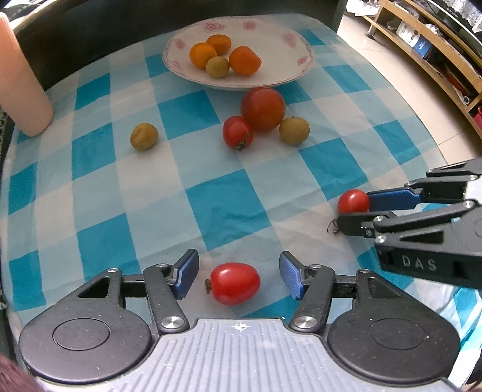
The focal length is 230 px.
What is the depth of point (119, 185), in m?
0.186
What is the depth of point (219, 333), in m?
0.053
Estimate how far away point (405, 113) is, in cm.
24.1
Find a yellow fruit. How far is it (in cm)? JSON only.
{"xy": [293, 128], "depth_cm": 19.3}
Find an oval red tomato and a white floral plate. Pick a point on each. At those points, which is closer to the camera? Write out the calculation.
Oval red tomato: pixel (235, 282), depth ≈ 13.1 cm
White floral plate: pixel (286, 56), depth ≈ 24.7 cm
Depths: 13.1 < 24.7
Answer: oval red tomato
